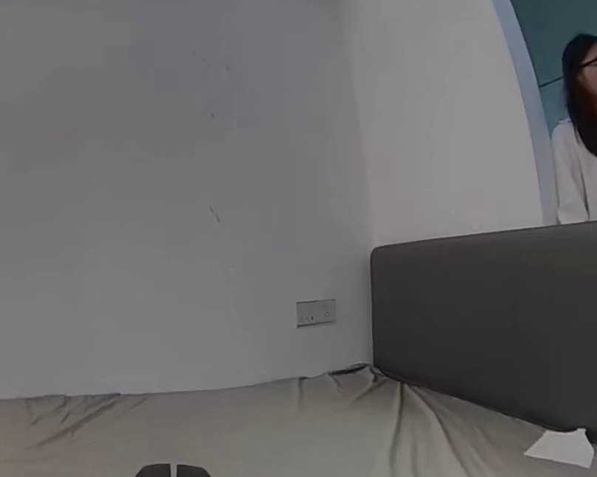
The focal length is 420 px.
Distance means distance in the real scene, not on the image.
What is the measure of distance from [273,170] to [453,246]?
2.417 feet

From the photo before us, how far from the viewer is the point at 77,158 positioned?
133.3 cm

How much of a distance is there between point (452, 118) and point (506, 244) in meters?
0.481

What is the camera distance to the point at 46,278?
1246 millimetres

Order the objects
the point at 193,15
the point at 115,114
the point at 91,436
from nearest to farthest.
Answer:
the point at 91,436 → the point at 115,114 → the point at 193,15

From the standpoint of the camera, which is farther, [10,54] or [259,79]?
[259,79]

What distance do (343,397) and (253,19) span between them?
1554mm

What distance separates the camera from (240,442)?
962 mm

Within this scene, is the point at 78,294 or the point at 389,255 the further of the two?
the point at 389,255

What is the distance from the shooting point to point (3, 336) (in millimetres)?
1157

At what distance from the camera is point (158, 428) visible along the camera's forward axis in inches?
40.29

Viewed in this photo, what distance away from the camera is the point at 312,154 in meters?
1.728

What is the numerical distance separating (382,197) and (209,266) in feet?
2.509

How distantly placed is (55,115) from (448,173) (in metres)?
1.394

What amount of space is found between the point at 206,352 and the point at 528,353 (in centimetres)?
106.5

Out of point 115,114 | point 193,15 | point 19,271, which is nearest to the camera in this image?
point 19,271

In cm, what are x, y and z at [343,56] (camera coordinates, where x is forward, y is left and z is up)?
(186.6, -24.1, 83.9)

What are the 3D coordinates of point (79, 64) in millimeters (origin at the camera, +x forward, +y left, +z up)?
(1368, 785, 695)

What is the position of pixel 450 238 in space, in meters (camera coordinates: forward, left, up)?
(1.329, -0.495, 0.009)

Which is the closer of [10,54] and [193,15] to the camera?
[10,54]

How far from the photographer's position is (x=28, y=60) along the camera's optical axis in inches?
50.49

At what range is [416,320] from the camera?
1453 millimetres

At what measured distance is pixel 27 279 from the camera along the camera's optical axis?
1.216m
